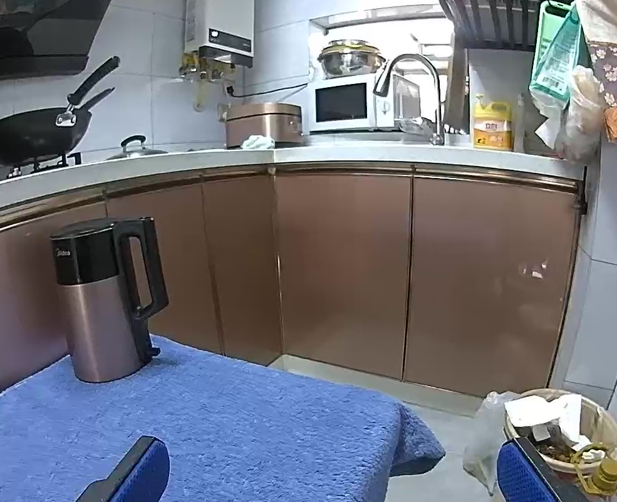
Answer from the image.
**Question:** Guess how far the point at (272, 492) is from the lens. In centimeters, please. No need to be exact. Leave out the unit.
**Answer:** 31

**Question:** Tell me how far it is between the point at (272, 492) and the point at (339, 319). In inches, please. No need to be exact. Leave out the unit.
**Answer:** 36

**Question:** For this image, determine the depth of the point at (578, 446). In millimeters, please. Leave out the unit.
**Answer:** 583

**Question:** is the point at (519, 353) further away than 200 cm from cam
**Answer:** no

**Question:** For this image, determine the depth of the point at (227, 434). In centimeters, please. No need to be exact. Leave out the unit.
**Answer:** 41

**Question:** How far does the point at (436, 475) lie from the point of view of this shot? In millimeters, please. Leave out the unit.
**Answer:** 837

